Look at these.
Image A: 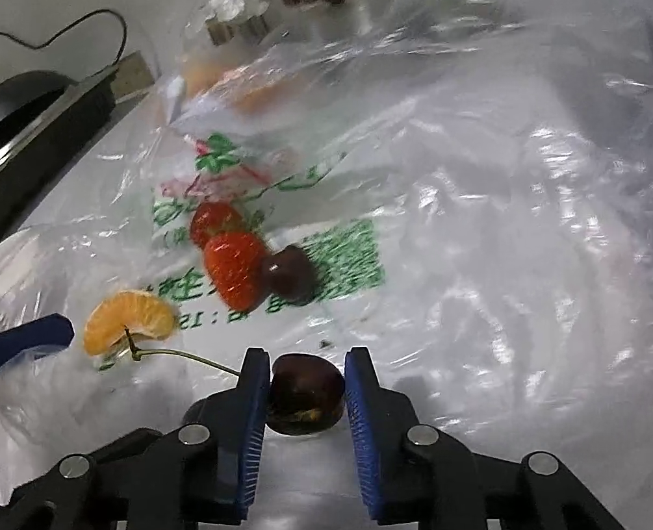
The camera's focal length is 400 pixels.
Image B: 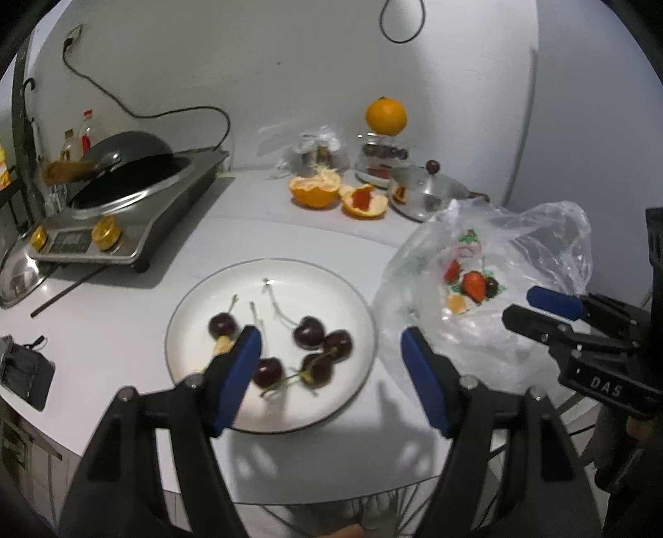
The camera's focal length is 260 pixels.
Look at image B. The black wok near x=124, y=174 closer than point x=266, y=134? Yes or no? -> Yes
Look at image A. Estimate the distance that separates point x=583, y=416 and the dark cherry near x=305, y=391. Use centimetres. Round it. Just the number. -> 10
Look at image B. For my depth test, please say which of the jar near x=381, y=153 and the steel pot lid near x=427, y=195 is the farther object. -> jar
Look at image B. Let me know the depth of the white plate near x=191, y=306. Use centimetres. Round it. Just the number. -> 22
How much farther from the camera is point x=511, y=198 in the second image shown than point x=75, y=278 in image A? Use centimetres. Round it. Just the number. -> 34
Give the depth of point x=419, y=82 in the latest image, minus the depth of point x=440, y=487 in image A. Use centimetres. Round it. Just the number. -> 47
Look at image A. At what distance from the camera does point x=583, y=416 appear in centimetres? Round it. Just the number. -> 12
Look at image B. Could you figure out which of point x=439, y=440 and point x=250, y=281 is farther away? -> point x=250, y=281
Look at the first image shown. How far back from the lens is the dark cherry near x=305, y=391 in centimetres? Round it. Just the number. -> 12
